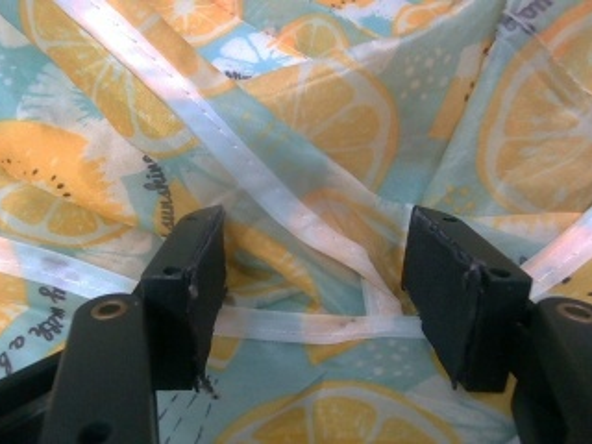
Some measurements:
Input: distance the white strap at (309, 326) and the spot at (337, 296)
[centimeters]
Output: 1.5
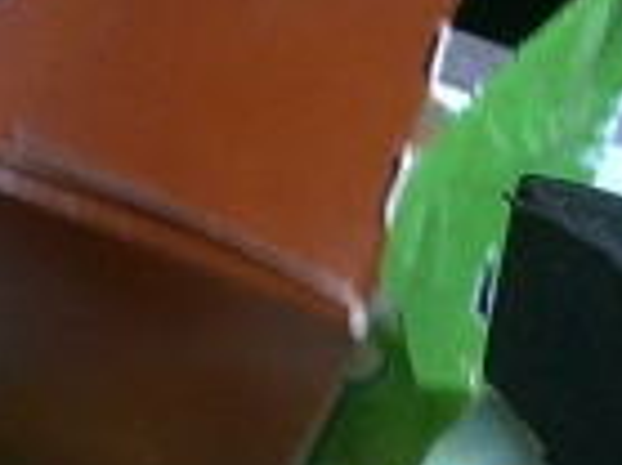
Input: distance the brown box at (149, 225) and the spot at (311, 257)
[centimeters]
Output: 1.4
